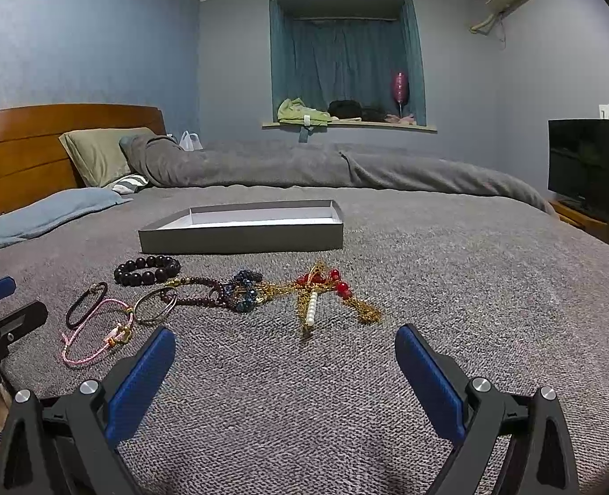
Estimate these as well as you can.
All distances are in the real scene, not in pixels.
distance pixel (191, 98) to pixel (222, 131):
1.5 feet
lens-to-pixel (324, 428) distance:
0.4 feet
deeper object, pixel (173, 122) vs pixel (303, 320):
pixel (173, 122)
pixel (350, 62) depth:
8.4 feet
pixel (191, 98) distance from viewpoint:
7.2 feet
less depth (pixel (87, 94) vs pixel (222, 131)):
pixel (87, 94)
